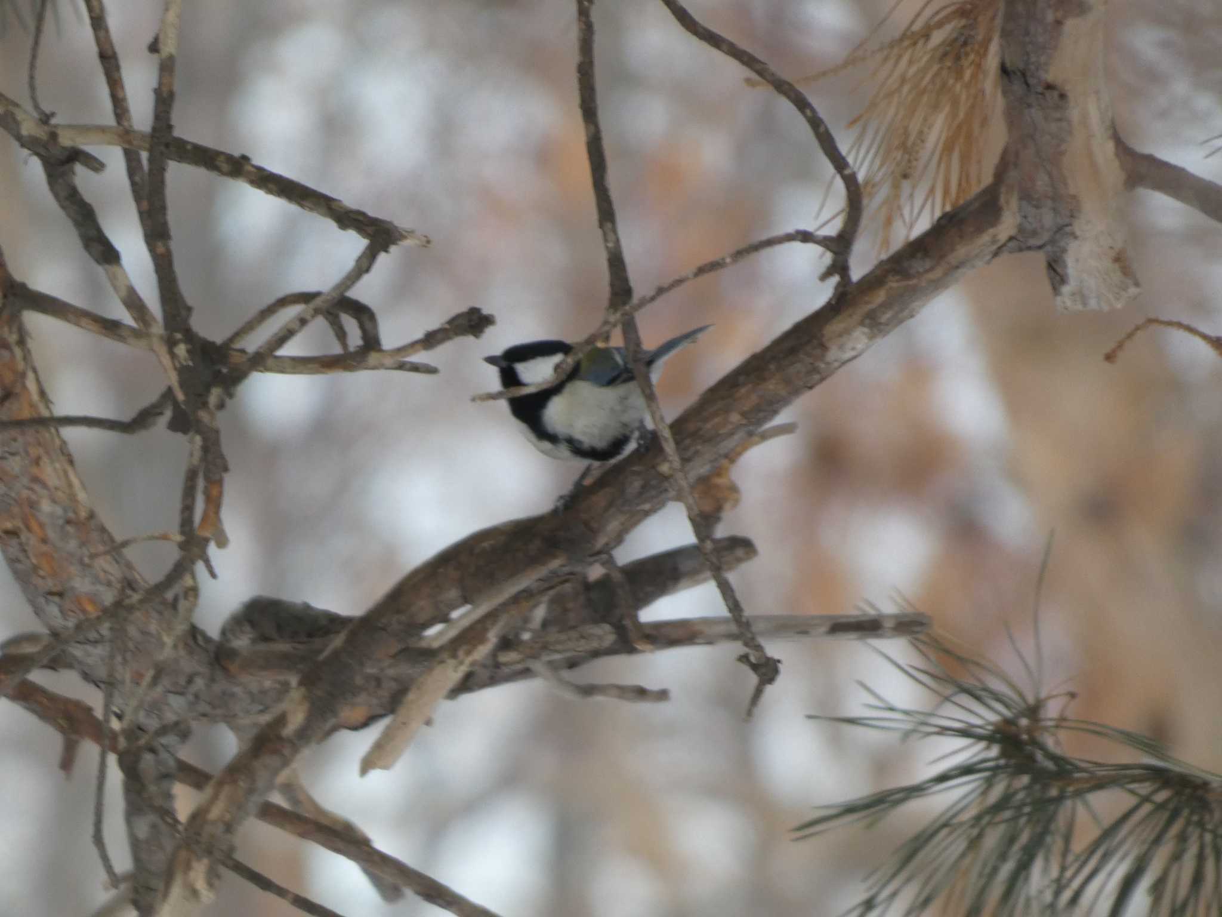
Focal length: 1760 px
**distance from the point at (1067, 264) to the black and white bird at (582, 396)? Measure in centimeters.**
30.2

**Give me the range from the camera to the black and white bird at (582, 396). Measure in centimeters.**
89.7

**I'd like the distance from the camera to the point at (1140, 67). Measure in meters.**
1.005

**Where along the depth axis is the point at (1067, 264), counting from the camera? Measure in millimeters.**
663

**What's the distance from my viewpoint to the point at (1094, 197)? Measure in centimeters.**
64.9

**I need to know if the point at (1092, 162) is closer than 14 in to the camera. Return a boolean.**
false

